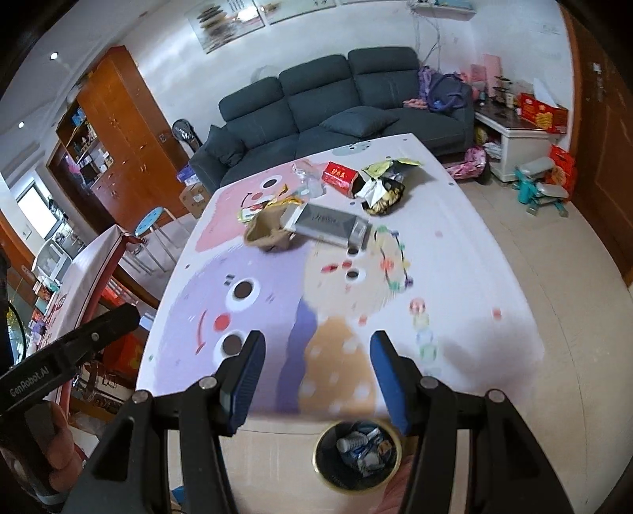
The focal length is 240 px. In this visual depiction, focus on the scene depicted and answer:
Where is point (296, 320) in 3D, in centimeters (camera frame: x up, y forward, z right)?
(-6.5, 32.3, -2.9)

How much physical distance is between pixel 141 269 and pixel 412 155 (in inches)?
100.44

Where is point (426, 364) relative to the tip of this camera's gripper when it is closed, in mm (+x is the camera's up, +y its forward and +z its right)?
(-64, 102, 117)

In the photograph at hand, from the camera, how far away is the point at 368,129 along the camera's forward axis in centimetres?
121.4

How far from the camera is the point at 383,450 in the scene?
2.067 ft

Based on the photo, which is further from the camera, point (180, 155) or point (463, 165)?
point (180, 155)

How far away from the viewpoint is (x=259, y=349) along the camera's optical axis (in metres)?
0.11

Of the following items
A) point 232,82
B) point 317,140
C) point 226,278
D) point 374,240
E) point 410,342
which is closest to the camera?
point 410,342

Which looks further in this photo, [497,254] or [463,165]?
[463,165]

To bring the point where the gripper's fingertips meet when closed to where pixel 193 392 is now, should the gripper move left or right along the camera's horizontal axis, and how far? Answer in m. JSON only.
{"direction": "left", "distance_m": 0.046}

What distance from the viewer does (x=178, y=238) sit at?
6.909 ft

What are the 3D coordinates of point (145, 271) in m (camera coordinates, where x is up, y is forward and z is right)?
(0.009, 1.960, -1.712)

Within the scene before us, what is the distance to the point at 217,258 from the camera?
480 mm

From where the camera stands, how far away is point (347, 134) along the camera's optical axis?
1.32 meters

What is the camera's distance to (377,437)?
2.112ft

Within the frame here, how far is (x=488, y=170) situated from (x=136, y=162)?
311.9 cm

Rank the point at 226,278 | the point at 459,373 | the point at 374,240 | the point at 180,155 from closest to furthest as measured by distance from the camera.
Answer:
1. the point at 459,373
2. the point at 374,240
3. the point at 226,278
4. the point at 180,155

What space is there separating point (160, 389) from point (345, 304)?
0.34m

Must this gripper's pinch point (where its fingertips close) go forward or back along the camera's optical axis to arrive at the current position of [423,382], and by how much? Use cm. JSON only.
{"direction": "back", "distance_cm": 5.1}

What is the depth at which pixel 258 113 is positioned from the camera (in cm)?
167.8

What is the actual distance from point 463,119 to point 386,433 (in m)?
1.79

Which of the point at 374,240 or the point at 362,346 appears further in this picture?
the point at 374,240

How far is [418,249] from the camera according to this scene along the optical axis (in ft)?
1.08

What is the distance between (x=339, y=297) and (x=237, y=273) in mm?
206

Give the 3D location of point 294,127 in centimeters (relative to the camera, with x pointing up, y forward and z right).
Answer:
(123.3, 178.0, -19.3)

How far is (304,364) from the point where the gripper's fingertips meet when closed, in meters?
0.17

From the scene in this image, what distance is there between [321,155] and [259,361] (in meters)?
0.65
